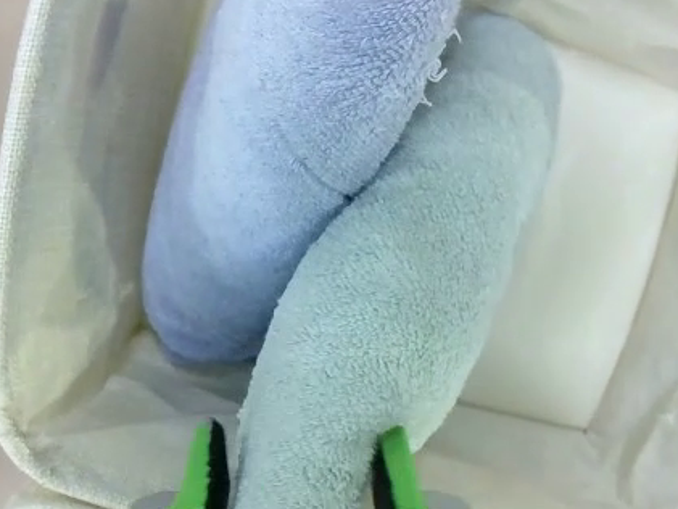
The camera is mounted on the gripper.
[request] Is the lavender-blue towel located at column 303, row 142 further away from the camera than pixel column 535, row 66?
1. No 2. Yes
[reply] 1
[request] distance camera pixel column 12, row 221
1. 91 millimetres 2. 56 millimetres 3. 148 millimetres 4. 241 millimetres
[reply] 3
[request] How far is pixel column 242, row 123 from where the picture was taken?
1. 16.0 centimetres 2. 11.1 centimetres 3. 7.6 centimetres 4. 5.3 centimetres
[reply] 1
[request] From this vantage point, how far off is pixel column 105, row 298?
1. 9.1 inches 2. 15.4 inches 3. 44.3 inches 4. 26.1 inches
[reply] 1
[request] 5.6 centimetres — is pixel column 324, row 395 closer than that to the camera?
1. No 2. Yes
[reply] 1
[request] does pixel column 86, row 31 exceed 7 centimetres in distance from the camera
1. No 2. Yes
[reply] 2
